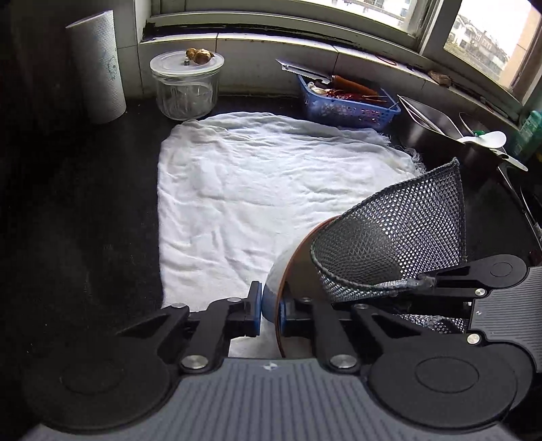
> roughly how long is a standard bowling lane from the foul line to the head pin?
it's about 60 feet, or a bit over 18 metres.
> Does the point at (332,44) lie farther from the camera than the point at (297,170)? Write 1 for yes and 0 for no.
1
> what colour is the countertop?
the countertop is black.
> Find which of the point at (367,194) and the point at (268,368) lies farther from the camera.
the point at (367,194)
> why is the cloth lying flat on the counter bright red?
it isn't red, the cloth lying flat on the counter is white.
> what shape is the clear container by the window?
round, like a short cylinder
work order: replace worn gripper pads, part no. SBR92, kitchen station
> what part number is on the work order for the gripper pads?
SBR92
